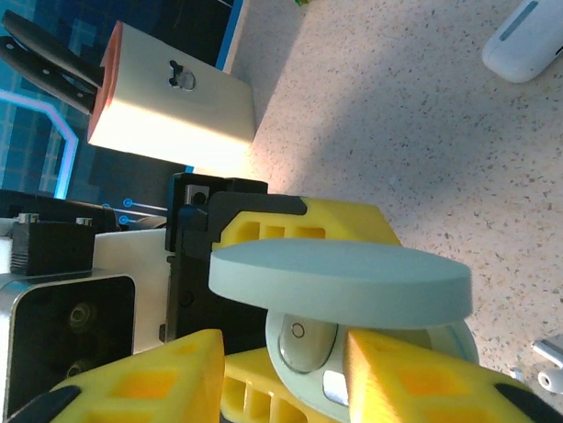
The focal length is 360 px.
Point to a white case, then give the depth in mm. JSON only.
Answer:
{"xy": [525, 31], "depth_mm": 235}

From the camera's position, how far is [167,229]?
0.155m

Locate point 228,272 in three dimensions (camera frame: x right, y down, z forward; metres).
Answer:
(-0.011, 0.013, 0.075)

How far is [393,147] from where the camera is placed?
32.9cm

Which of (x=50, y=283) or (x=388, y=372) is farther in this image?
(x=50, y=283)

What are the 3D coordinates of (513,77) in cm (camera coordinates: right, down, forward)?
(15.8, -9.1, 24.4)

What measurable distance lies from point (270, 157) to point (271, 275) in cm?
42.9

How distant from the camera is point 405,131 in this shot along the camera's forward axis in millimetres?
322

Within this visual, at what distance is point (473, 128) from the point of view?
0.896ft

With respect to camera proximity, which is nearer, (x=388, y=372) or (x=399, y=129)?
(x=388, y=372)

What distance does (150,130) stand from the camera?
46.6cm

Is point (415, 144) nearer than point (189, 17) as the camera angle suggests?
Yes

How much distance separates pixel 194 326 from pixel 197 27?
681mm

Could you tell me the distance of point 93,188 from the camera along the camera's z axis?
0.673 meters

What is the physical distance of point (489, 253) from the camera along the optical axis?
0.248m

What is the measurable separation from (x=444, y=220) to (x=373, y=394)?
0.785 feet

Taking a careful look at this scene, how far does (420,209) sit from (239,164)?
1.058 ft

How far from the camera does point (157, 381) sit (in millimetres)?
71
